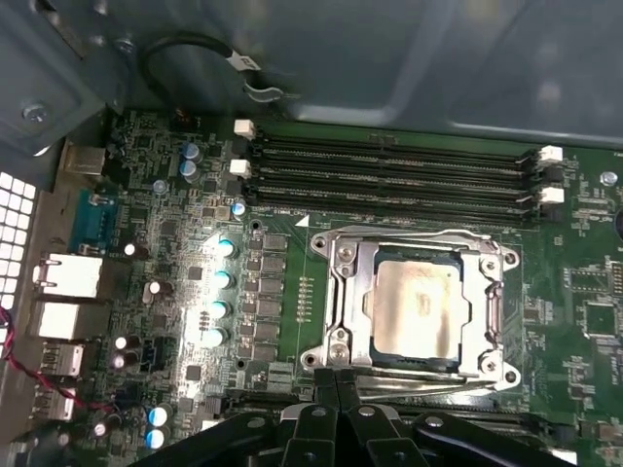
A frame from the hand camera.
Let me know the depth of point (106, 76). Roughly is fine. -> 0.15 metres
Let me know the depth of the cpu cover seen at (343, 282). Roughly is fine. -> 0.18 metres
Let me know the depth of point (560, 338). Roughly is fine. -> 0.18 metres
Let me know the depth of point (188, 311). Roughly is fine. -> 0.18 metres
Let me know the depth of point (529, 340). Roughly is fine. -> 0.18 metres
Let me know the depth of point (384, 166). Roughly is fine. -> 0.19 metres
